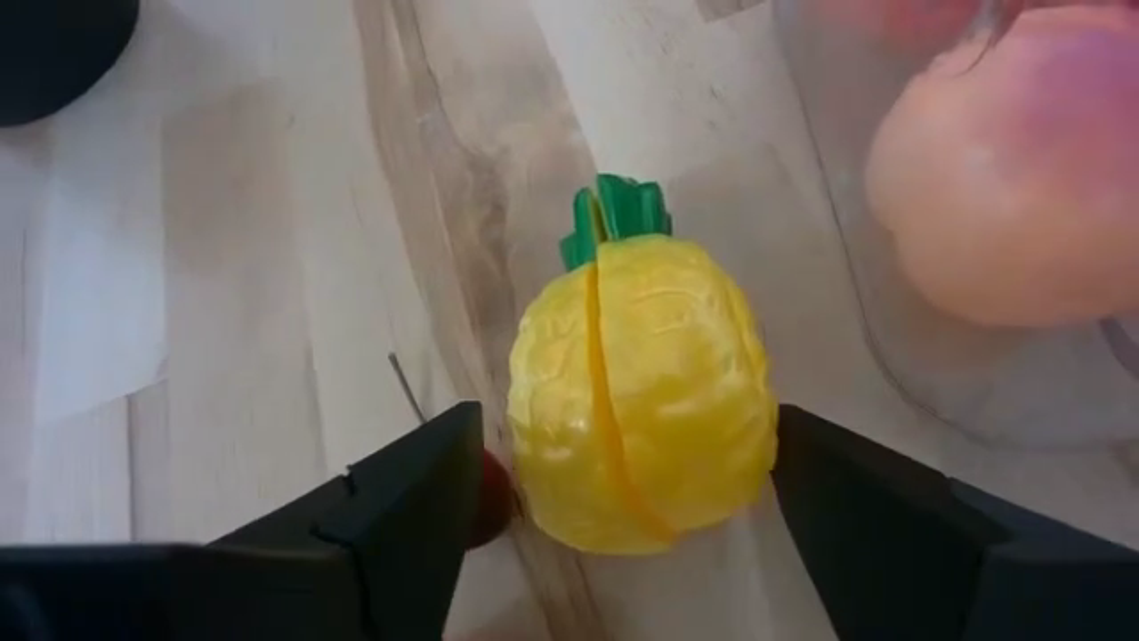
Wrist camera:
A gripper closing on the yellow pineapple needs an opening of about 4.3 centimetres.
